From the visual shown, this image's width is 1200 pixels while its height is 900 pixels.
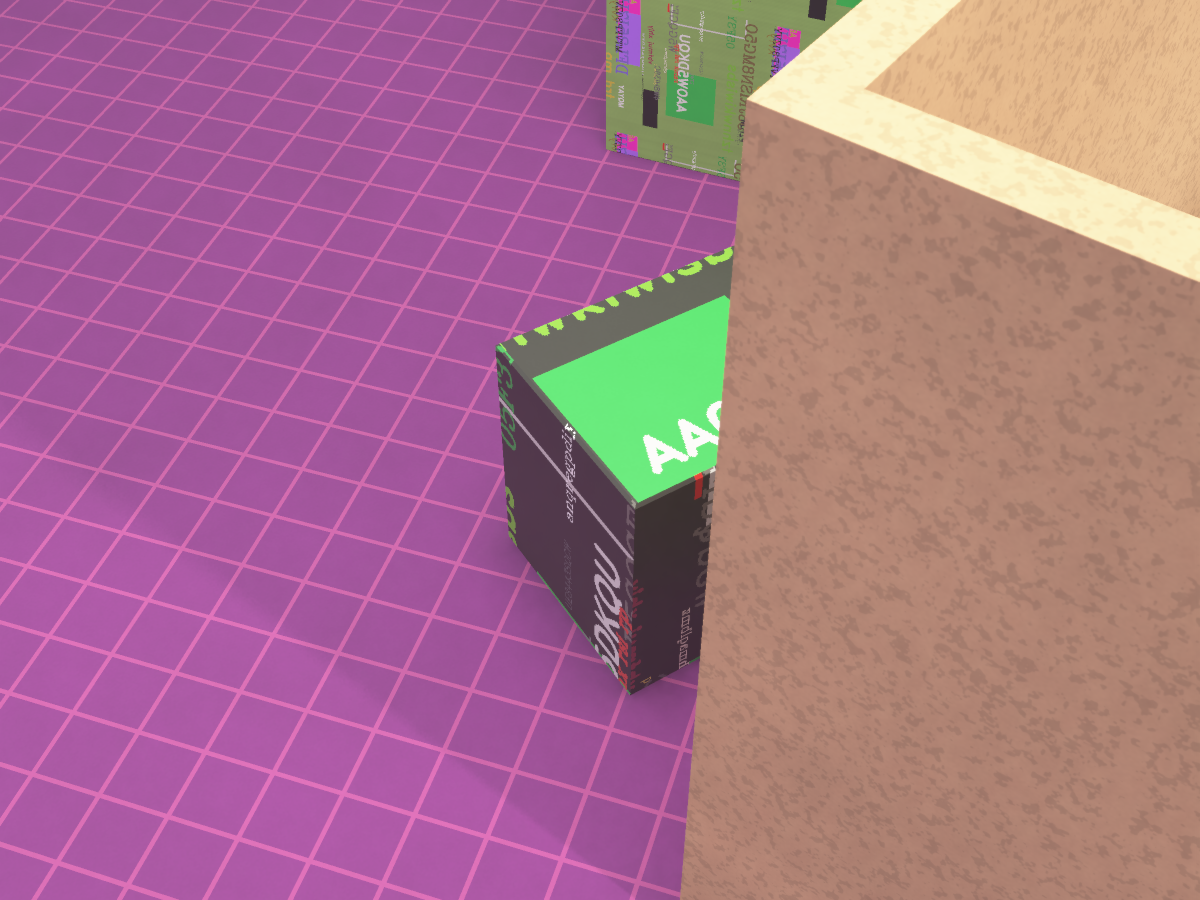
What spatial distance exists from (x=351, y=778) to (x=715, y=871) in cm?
10.2

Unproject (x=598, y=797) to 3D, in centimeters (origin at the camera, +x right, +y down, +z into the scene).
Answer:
(0.0, 8.4, 36.0)

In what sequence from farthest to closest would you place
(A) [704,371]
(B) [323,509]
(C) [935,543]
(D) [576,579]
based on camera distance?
(B) [323,509]
(D) [576,579]
(A) [704,371]
(C) [935,543]

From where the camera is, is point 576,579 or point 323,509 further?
point 323,509

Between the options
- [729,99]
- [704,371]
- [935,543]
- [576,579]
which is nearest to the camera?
[935,543]

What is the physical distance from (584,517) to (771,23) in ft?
0.665

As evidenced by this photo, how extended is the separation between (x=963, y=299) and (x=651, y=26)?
34.4 centimetres

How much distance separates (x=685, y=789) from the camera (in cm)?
36.1

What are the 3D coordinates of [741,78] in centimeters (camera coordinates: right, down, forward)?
(4.7, -12.3, 49.5)

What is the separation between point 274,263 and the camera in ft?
1.625

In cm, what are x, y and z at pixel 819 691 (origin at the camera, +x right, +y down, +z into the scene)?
(3.6, 3.9, 24.2)

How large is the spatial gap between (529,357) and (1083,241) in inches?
8.26

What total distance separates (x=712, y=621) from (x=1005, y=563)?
0.064 m

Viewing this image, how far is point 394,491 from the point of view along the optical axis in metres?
0.427

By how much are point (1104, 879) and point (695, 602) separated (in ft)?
0.501

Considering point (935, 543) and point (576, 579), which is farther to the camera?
point (576, 579)

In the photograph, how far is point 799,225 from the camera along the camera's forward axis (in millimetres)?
183

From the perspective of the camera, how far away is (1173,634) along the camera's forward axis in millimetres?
186

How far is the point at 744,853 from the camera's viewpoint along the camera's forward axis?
0.294 m

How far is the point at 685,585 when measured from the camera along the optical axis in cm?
35.9

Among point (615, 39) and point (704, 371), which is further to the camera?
point (615, 39)

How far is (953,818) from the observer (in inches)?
9.48

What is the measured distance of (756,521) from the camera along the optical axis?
0.225 meters
